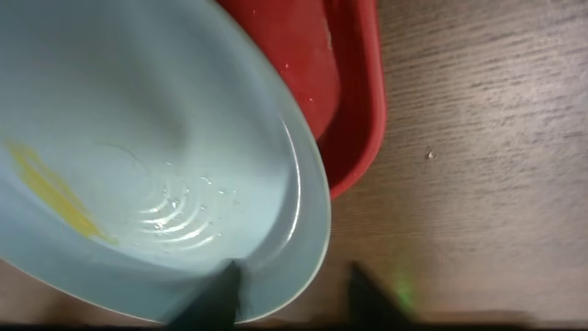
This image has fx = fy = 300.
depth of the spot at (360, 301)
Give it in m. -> About 0.068 m from the camera.
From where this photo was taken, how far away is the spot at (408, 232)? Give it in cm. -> The spot at (408, 232) sits about 15.9 cm away.
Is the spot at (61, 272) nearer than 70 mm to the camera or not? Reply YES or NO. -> NO
